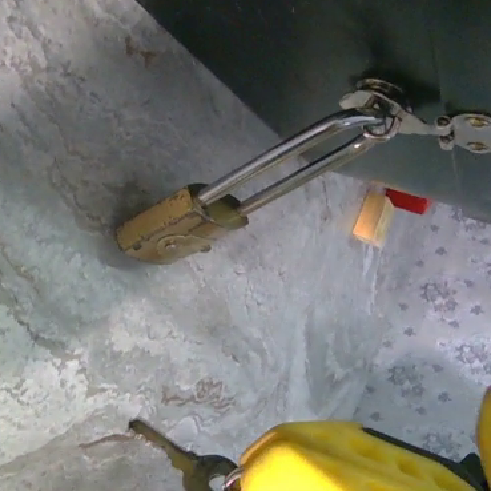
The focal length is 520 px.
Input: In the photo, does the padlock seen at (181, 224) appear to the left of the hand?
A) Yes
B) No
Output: A) Yes
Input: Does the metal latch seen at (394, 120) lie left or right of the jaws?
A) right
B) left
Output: A) right
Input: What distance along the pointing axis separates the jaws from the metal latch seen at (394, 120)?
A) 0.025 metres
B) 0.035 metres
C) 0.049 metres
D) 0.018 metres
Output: C) 0.049 metres
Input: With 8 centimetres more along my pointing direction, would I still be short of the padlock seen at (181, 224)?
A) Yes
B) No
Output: B) No
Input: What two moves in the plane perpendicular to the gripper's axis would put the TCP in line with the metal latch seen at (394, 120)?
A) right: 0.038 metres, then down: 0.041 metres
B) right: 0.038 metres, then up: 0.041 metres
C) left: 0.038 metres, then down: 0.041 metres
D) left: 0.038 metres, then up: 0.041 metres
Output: B) right: 0.038 metres, then up: 0.041 metres
